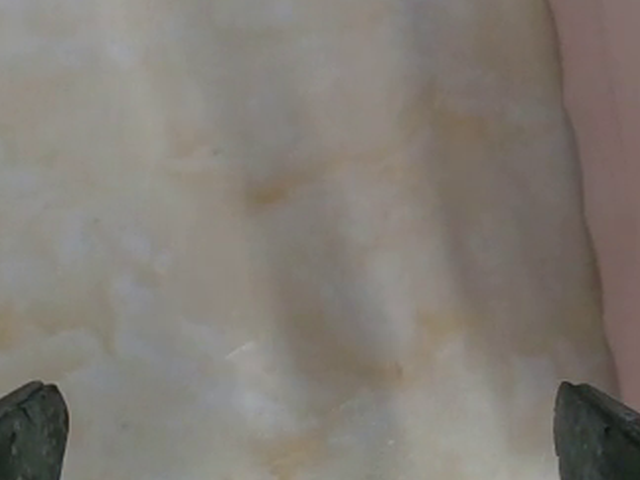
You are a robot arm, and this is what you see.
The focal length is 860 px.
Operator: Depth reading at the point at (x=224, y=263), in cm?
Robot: 22.8
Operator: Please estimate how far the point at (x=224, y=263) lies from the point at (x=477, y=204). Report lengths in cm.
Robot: 7.3
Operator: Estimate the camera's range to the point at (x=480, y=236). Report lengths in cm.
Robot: 24.1
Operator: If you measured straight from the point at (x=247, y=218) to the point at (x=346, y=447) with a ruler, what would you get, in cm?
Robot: 6.8
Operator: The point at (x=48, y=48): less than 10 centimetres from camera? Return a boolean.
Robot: false
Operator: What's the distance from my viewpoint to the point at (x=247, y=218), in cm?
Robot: 23.0
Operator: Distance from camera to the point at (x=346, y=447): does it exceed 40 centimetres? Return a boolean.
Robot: false
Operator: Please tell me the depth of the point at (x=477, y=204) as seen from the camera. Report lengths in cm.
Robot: 24.2
